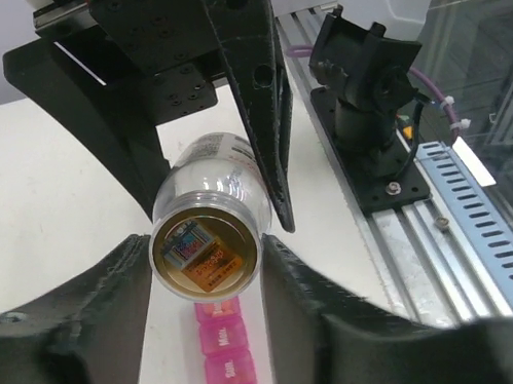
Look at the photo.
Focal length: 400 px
- Please report the distance between the fingertips and the bottle. Measure in centimeters. No need to be exact. Number only.
= 2
